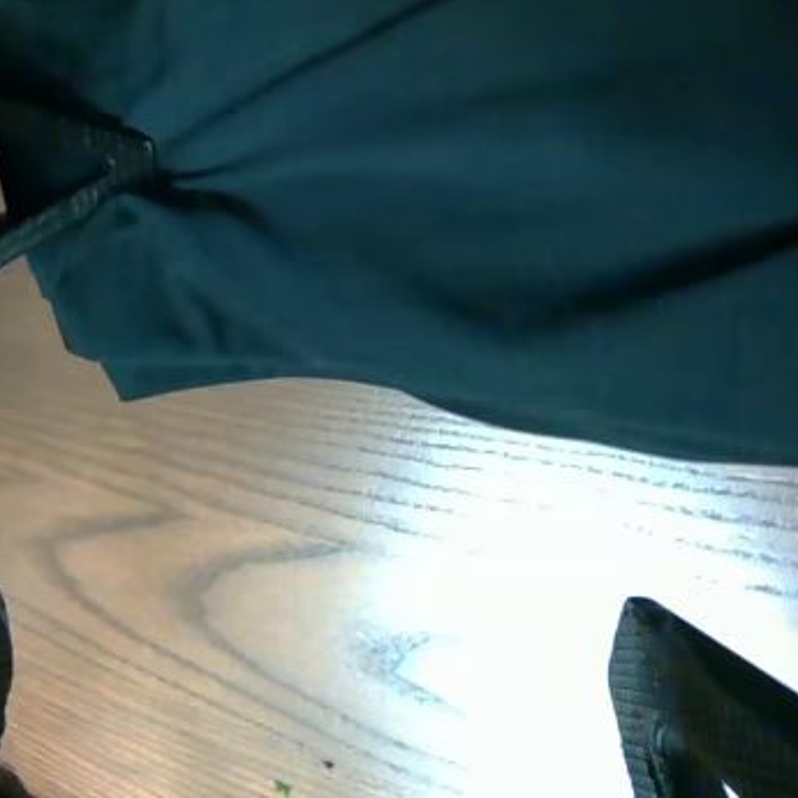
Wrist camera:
### Please report the distance between the fingertips and the black fabric near 630,207. (Unit: cm)
16.6 centimetres

